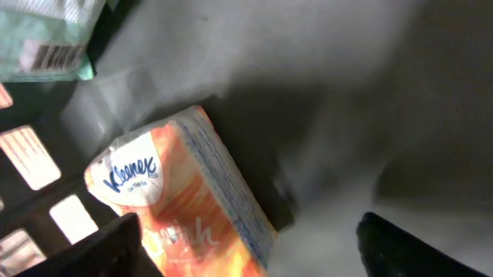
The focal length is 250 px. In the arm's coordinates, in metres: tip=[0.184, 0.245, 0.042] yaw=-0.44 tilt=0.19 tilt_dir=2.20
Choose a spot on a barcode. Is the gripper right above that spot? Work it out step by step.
Barcode: pixel (60, 58)
Going straight down, the gripper lands at: (247, 222)
Error right in the picture: about -0.068 m
Error up in the picture: about 0.061 m
Picture right, in the arm's axes = (cos(yaw), sin(yaw)) = (cos(-0.44), sin(-0.44)) = (0.905, -0.426)
Picture up, in the arm's axes = (-sin(yaw), cos(yaw)) = (0.426, 0.905)
Move = error right * picture right + error up * picture up = -0.068 * (0.905, -0.426) + 0.061 * (0.426, 0.905) = (-0.036, 0.084) m
Goal = tip + move = (0.184, 0.245) + (-0.036, 0.084) = (0.148, 0.329) m
Distance to move = sqrt((-0.036)^2 + 0.084^2) = 0.091 m
Lined up (within 0.02 m)? 0.091 >= 0.02, so no
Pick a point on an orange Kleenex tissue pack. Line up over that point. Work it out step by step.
Orange Kleenex tissue pack: pixel (177, 208)
Going straight down, the gripper lands at: (247, 222)
Error right in the picture: about -0.026 m
Error up in the picture: about 0.008 m
Picture right, in the arm's axes = (cos(yaw), sin(yaw)) = (cos(-0.44), sin(-0.44)) = (0.905, -0.426)
Picture up, in the arm's axes = (-sin(yaw), cos(yaw)) = (0.426, 0.905)
Move = error right * picture right + error up * picture up = -0.026 * (0.905, -0.426) + 0.008 * (0.426, 0.905) = (-0.020, 0.018) m
Goal = tip + move = (0.184, 0.245) + (-0.020, 0.018) = (0.164, 0.263) m
Distance to move = sqrt((-0.020)^2 + 0.018^2) = 0.027 m
Lined up already (within 0.02 m)? 0.027 >= 0.02, so no
